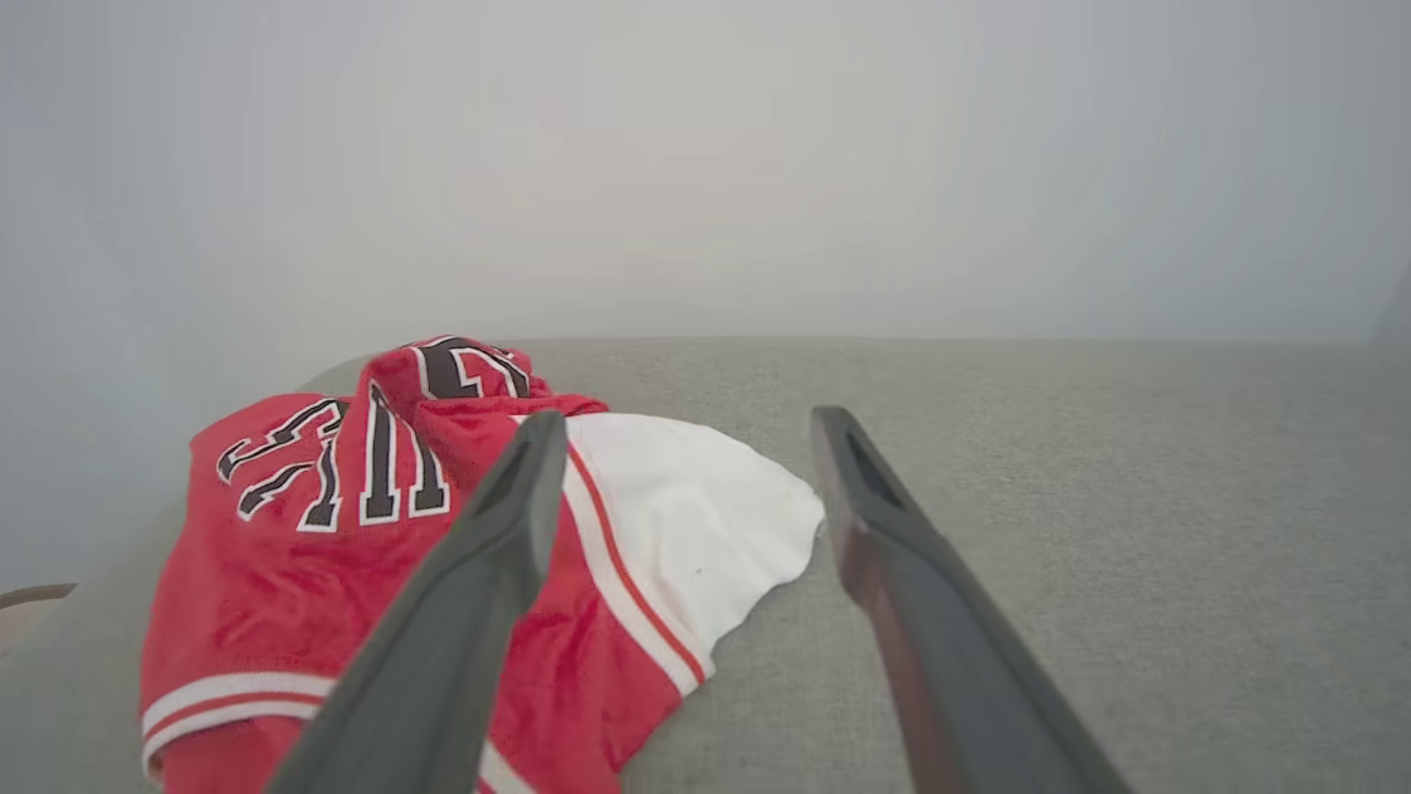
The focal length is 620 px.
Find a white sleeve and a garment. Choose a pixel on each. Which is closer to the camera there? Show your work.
White sleeve: at (716, 515), depth: about 25.0 cm
Garment: at (335, 477), depth: about 22.3 cm
Depths: 22.3 < 25.0
Answer: garment
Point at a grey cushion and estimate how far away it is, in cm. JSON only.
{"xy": [1219, 508], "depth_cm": 26.6}
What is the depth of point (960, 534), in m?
0.261
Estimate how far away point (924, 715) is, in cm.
6.2
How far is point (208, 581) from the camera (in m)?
0.221
